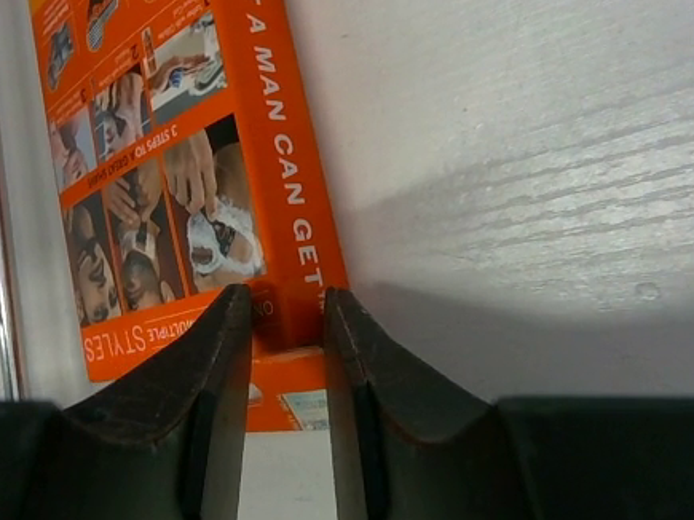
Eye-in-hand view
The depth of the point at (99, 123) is 183mm.
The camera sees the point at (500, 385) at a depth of 135mm.
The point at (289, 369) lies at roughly 149mm from the camera.
